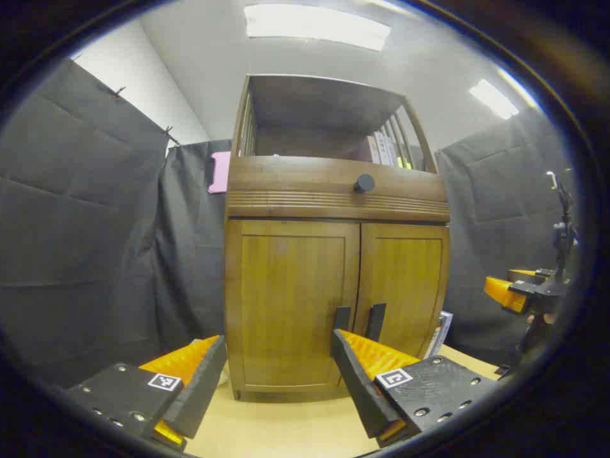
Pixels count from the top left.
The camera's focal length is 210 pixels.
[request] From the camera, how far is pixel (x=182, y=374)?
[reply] About 6.3 centimetres.
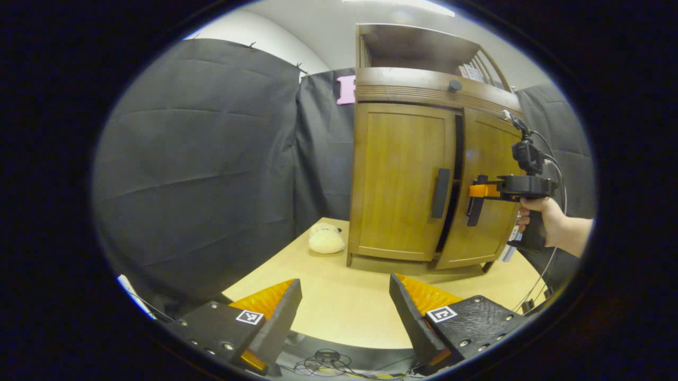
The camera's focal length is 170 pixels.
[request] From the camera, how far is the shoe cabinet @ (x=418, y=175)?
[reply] About 41.6 centimetres.
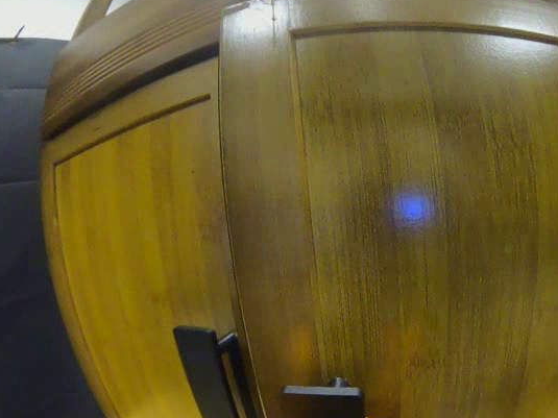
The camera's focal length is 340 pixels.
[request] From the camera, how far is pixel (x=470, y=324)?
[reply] About 13.0 centimetres.
